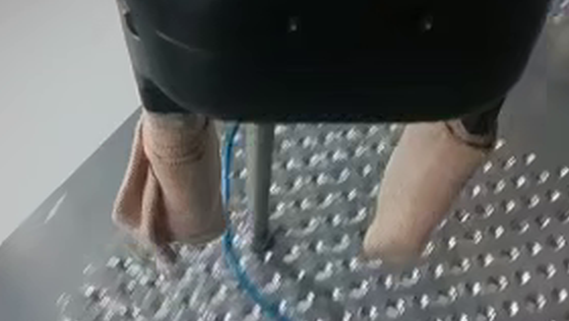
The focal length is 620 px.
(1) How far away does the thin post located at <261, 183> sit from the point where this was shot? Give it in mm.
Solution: Maybe 289 mm.
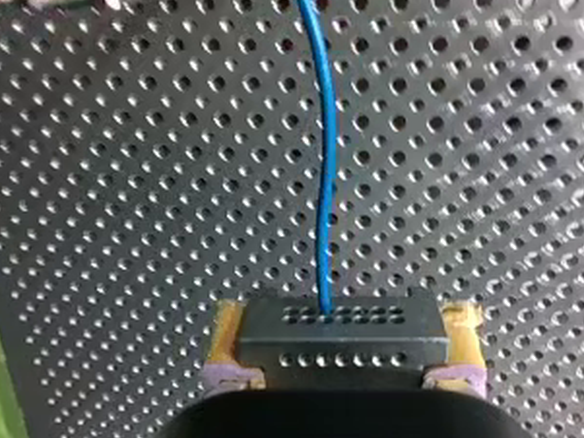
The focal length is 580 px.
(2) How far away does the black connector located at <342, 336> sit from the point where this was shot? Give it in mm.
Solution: Maybe 112 mm.
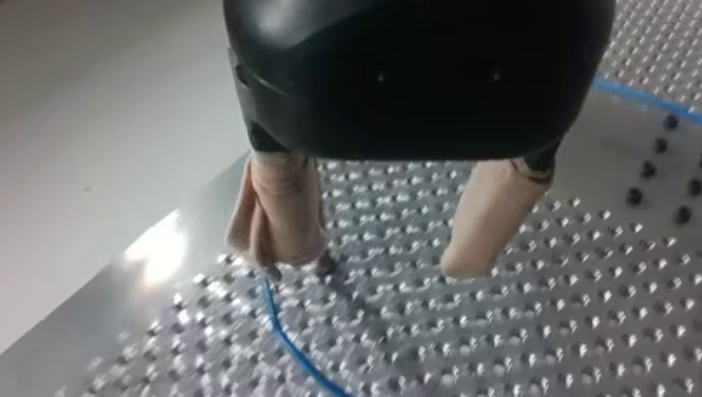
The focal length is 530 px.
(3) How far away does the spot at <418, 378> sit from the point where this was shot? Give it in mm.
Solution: Maybe 273 mm.
